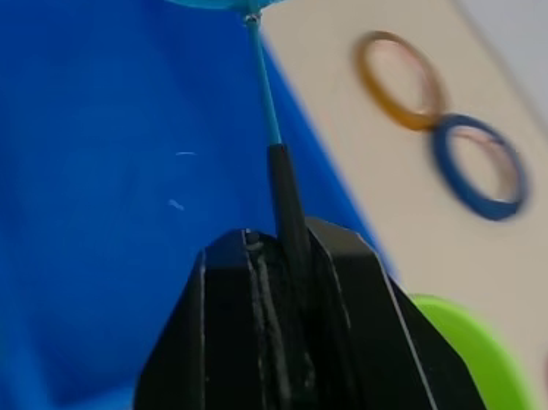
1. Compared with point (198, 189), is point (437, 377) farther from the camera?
no
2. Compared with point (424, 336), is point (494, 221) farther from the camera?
yes
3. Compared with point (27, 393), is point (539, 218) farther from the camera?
yes
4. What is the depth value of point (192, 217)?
about 30.0 cm
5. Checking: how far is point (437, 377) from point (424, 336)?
about 0.5 cm
